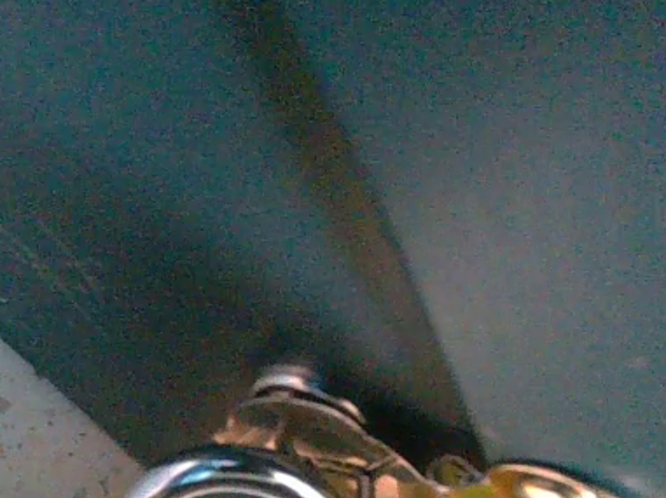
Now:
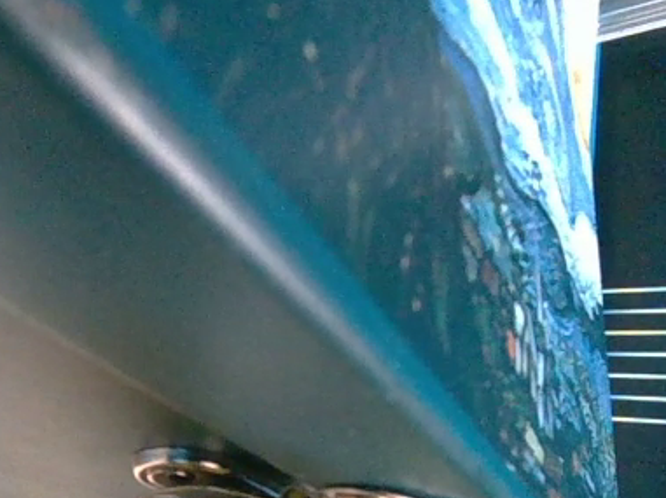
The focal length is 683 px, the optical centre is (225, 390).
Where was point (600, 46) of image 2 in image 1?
out of view
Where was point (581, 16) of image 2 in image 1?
out of view
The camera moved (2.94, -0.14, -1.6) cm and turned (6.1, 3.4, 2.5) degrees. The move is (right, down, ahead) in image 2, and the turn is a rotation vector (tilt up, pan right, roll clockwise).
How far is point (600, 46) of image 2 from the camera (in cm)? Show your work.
In image 1: out of view, so can't triangulate
Depth ≈ 61.7 cm
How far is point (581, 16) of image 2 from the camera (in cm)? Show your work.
In image 1: out of view, so can't triangulate
Depth ≈ 50.5 cm
